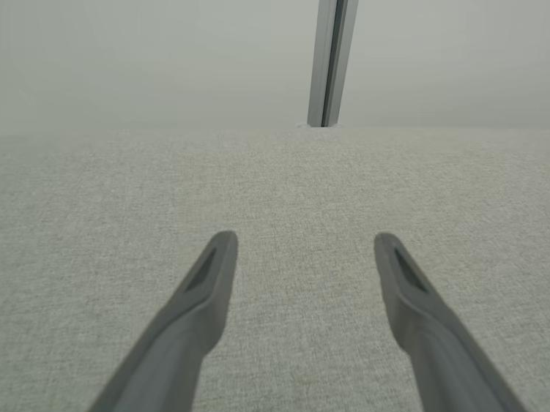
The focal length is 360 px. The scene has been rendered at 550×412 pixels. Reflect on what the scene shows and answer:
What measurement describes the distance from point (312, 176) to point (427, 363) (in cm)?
24.4

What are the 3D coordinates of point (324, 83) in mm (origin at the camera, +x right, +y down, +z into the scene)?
(93, -229, 675)

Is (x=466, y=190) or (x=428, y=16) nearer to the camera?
(x=466, y=190)

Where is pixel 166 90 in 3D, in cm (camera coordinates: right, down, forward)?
(-18.7, -20.1, 65.6)

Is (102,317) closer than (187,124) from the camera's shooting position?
Yes

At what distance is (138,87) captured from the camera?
0.65 metres

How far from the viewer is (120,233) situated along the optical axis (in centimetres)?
24.4

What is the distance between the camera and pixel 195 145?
1.166 ft

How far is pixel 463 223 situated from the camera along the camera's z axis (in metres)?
0.25

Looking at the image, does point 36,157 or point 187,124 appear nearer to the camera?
point 36,157

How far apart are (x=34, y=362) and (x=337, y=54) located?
2.077 ft

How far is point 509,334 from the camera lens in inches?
6.96

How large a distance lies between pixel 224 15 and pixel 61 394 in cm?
58.1

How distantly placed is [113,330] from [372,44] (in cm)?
63.0

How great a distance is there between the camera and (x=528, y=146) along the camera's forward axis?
0.38 meters

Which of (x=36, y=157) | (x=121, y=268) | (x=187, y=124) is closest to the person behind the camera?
(x=121, y=268)

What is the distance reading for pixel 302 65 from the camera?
0.65m

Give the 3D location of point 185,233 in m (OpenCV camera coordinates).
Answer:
(-0.058, 0.019, 0.242)

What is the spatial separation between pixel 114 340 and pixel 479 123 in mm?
806

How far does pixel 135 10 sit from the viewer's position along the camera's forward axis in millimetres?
580

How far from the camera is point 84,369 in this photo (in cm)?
16.9

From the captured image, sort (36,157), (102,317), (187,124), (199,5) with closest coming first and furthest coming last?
(102,317), (36,157), (199,5), (187,124)

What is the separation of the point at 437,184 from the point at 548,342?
15.3 cm
